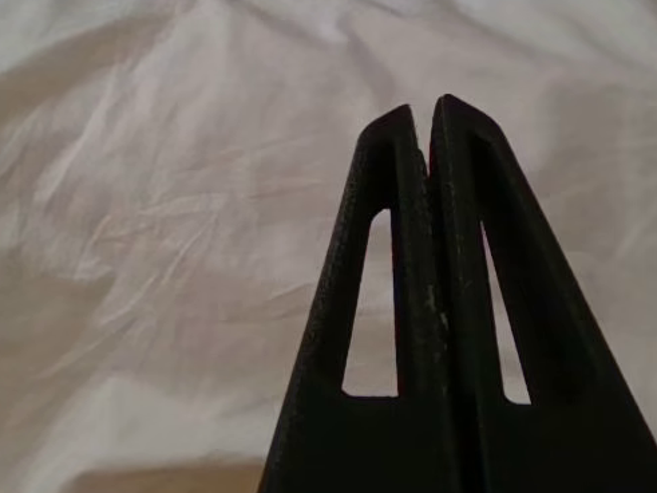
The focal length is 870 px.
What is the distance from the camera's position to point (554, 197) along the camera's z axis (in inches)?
12.74

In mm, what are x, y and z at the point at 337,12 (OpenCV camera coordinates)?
(4, -101, 368)

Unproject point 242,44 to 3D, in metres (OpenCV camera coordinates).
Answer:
(-0.036, -0.084, 0.358)

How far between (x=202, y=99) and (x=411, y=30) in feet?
0.301

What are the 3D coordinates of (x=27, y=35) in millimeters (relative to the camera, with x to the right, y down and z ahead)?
(-129, -91, 369)

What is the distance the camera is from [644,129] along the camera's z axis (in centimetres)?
33.1

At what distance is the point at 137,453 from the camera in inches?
13.52

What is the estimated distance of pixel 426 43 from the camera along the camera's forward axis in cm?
35.4

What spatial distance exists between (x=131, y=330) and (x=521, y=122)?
0.571 ft

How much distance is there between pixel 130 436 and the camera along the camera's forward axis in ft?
1.137

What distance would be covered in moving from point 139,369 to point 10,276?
2.54 inches

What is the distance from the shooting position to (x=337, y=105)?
0.342 m

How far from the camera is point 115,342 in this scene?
0.355 m

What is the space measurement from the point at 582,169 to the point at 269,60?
5.21 inches

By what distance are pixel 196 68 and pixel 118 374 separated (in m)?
0.127

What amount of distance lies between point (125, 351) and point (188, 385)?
30 millimetres

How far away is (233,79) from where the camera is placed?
35.1 centimetres

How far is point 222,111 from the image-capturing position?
13.67 inches
